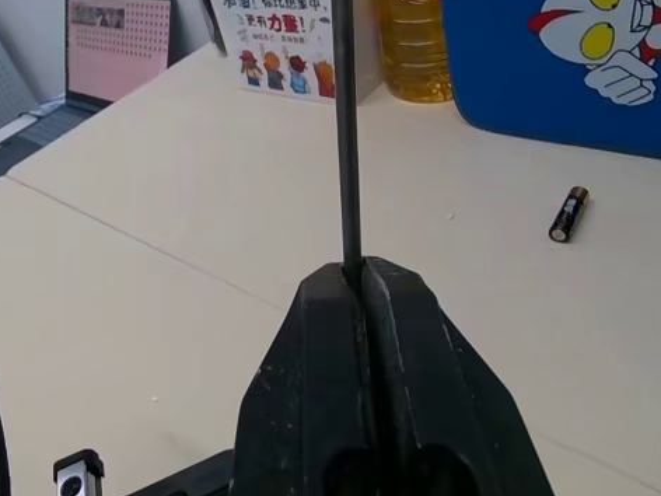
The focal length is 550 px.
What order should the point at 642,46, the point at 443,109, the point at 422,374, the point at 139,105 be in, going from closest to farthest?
the point at 422,374 < the point at 642,46 < the point at 443,109 < the point at 139,105

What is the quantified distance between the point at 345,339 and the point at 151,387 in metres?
0.300

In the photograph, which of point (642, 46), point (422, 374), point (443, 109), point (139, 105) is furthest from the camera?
point (139, 105)

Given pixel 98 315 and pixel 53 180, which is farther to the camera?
pixel 53 180

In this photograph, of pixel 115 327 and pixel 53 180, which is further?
pixel 53 180

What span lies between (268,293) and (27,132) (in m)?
0.905

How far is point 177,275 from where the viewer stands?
415 millimetres

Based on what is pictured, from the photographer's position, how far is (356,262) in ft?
0.301

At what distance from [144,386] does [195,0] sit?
668 mm

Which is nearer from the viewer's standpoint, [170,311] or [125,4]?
[170,311]

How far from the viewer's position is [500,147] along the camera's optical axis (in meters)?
0.454

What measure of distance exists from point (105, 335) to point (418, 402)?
0.363 meters

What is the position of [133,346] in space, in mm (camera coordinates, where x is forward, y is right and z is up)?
(368, -134, -68)

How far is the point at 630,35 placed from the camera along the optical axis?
35.9cm

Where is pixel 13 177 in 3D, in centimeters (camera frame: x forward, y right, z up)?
(59.4, -35.8, 7.9)

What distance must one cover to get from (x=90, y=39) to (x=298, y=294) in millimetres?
1092

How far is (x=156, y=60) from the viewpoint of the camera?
89.4cm

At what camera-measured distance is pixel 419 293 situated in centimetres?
8.0

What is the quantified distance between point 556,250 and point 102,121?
536 millimetres

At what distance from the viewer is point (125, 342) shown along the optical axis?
1.223ft

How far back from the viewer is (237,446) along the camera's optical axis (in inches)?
2.41

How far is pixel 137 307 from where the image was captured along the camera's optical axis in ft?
1.301

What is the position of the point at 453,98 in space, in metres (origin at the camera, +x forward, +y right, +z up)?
(0.523, 0.115, 0.141)
